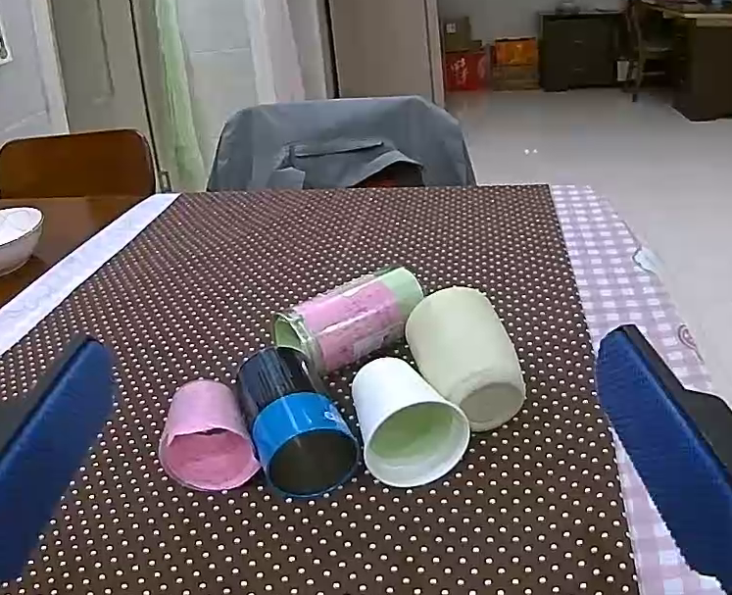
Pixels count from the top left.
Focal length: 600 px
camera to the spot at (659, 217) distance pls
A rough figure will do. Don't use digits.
eight feet
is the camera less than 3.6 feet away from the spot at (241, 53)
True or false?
false
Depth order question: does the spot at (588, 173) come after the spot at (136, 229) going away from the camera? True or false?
true
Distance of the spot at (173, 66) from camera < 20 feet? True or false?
true
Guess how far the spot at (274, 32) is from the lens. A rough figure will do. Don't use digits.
eight feet
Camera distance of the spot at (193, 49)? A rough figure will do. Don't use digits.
eight feet
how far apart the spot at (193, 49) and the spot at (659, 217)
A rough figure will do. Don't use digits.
seven feet
